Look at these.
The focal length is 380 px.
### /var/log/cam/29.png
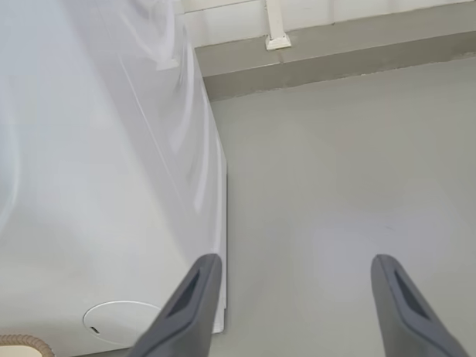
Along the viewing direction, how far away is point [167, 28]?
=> 0.489 metres
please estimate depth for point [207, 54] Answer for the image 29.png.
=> 1.102 metres
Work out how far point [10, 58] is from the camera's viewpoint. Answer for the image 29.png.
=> 0.272 metres
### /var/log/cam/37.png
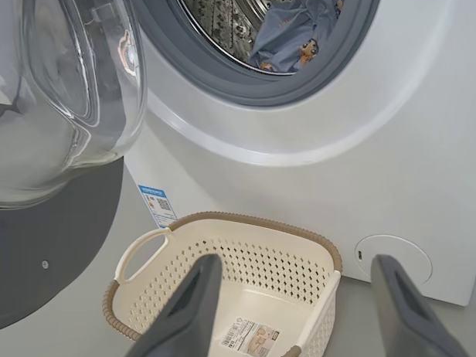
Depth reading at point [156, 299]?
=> 0.549 metres
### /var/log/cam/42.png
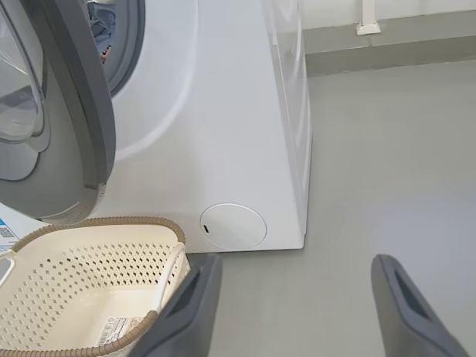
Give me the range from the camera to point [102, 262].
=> 0.633 metres
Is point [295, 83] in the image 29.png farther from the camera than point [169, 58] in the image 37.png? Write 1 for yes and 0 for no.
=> 1
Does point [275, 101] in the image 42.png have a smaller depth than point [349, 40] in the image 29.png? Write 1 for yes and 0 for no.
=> 1
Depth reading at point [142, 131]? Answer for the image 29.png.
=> 0.340 metres
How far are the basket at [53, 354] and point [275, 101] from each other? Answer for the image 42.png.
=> 0.365 metres
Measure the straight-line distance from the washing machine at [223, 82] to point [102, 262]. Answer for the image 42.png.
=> 0.371 metres
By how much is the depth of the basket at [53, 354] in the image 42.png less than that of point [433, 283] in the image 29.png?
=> 0.082 metres
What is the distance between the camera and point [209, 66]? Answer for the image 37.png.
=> 0.502 metres
